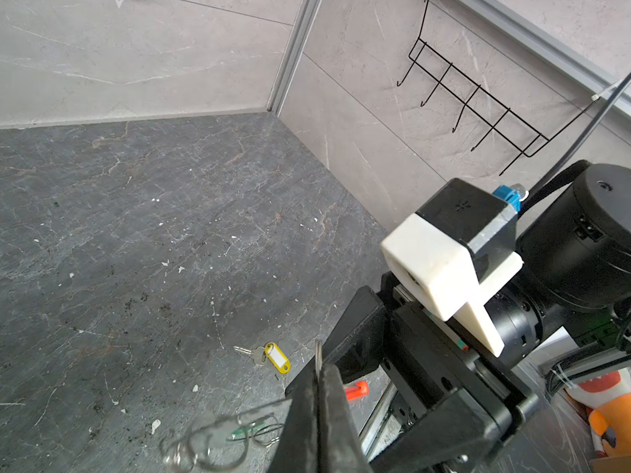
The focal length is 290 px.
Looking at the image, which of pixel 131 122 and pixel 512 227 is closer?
pixel 512 227

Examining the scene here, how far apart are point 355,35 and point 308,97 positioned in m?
0.214

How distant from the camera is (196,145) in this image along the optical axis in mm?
651

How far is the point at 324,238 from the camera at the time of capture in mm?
652

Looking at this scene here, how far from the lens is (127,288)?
1.355 feet

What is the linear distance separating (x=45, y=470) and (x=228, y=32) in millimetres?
754

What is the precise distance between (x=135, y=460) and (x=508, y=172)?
76.1 cm

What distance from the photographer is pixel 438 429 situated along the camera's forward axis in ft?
0.443

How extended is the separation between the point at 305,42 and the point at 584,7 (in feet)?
2.031

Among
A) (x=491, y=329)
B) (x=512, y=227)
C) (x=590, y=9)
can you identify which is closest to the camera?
(x=512, y=227)

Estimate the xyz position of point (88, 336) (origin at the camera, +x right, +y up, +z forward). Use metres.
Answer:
(-0.279, -0.114, 0.363)

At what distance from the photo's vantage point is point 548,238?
0.163m

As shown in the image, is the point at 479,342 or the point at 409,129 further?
the point at 409,129

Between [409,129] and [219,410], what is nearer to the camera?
[219,410]

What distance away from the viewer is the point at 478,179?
2.140 ft

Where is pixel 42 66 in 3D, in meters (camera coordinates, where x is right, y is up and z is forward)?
(-0.454, 0.264, 0.470)

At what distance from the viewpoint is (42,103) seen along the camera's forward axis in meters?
0.507

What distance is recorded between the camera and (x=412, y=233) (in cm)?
11.9

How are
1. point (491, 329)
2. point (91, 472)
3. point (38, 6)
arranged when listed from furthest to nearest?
point (38, 6) > point (91, 472) > point (491, 329)

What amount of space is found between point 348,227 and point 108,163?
0.506 meters

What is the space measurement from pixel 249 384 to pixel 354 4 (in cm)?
80.9

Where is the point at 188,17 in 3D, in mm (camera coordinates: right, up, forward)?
(-260, 421, 572)

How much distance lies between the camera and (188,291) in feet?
1.470
